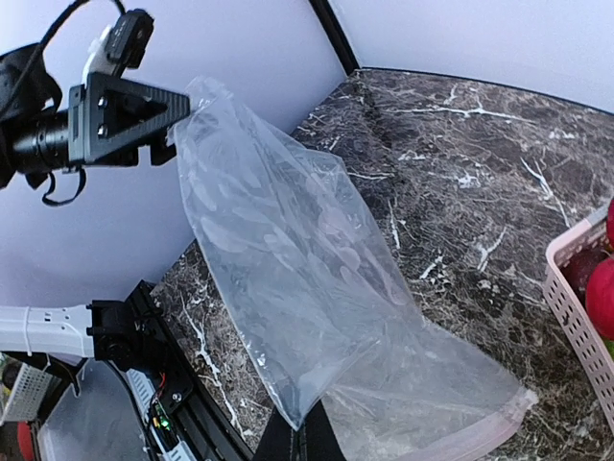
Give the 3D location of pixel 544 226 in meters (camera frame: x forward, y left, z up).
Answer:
(0.327, -0.304, 0.006)

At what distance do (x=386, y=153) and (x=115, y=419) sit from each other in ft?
2.19

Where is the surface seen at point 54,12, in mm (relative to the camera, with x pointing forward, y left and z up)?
(346, 394, 352)

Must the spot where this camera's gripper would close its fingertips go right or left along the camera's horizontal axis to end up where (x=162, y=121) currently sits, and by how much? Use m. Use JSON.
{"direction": "left", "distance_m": 0.092}

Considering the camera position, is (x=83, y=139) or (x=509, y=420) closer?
(x=83, y=139)

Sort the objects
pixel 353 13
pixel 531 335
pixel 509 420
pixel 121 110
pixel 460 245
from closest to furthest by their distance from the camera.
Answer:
1. pixel 121 110
2. pixel 509 420
3. pixel 531 335
4. pixel 460 245
5. pixel 353 13

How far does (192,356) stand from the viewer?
0.47m

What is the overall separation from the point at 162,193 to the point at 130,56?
40.2 centimetres

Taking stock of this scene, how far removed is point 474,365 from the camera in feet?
0.94

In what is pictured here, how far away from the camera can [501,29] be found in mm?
416

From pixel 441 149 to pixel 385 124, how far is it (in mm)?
133

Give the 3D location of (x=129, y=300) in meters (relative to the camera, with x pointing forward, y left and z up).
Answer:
(0.628, 0.357, -0.146)

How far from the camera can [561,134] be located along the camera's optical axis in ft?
1.23

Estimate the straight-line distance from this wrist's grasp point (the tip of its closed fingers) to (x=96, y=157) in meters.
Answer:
0.20

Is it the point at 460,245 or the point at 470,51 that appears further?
the point at 470,51

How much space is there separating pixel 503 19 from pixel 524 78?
0.12 meters

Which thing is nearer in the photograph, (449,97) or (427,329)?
(427,329)

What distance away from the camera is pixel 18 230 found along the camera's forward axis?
0.44 metres

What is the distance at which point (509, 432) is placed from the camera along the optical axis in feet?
0.76

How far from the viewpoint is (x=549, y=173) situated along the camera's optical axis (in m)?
0.36

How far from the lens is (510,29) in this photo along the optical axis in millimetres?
401

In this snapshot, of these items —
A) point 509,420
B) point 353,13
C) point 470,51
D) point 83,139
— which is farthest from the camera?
point 353,13

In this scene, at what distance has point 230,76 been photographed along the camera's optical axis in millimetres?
599

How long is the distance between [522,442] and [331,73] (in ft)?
2.66

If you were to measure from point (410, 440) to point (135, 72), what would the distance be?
2.173 feet

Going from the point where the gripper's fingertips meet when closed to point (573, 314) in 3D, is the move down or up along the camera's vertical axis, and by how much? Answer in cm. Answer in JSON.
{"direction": "down", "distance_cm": 2.3}

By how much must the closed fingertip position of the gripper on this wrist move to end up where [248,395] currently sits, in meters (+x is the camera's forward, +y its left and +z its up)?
(0.297, 0.064, -0.162)
